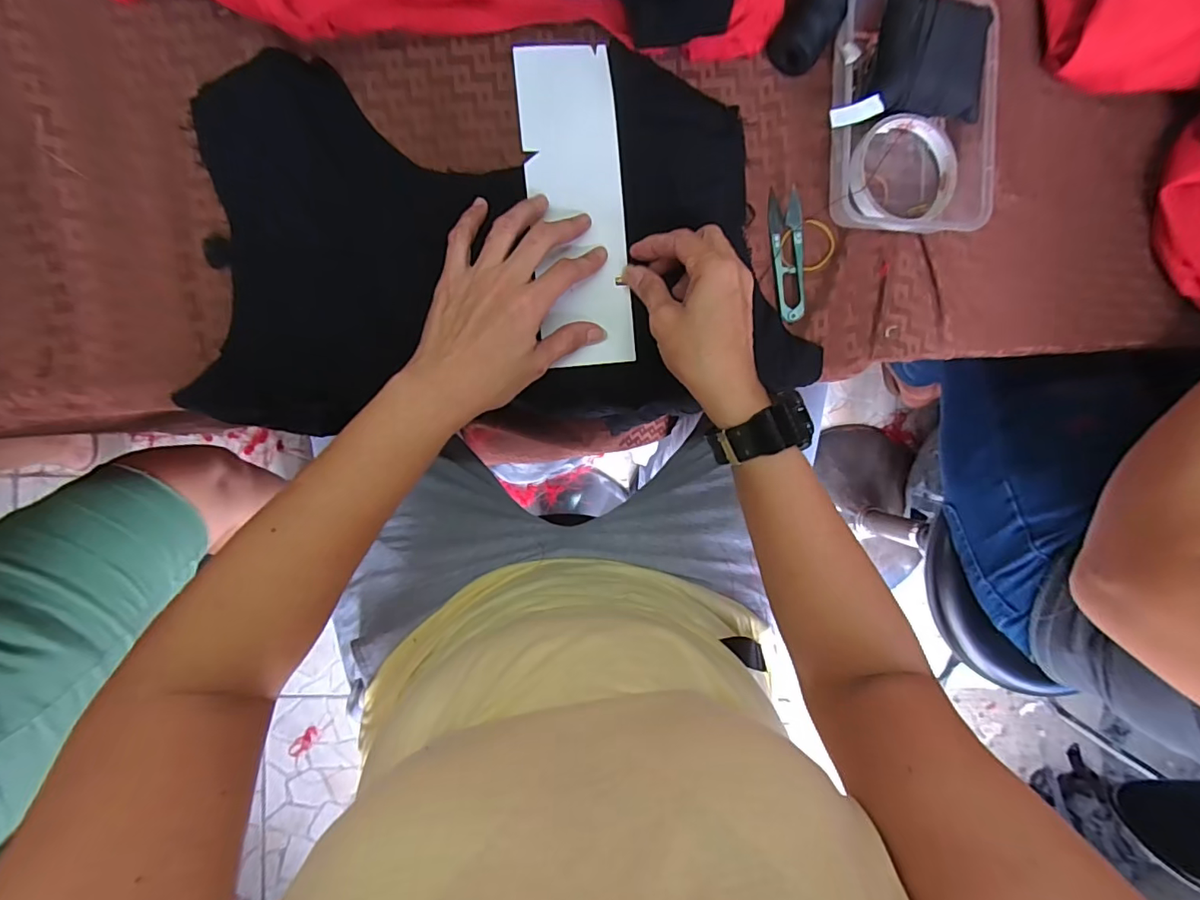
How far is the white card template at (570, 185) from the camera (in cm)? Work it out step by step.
Edge pixels: (560, 45), (591, 367)
True size ≈ 24.2 cm
Size in the image = √((591 - 560)² + (367 - 45)²) = 323 px
Focal length ≈ 510 px
Depth = focal length × true size / size in the image = 510 × 24.2 / 323 = 38.2 cm
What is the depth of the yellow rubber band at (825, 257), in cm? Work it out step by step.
Edge pixels: (813, 218), (812, 273)
True size ≈ 4.4 cm
Size in the image = √((813 - 812)² + (273 - 218)²) = 55 px
Depth = focal length × true size / size in the image = 510 × 4.4 / 55 = 40.8 cm
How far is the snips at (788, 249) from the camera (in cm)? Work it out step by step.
Edge pixels: (775, 193), (789, 325)
True size ≈ 10.5 cm
Size in the image = √((789 - 775)² + (325 - 193)²) = 133 px
Depth = focal length × true size / size in the image = 510 × 10.5 / 133 = 40.3 cm
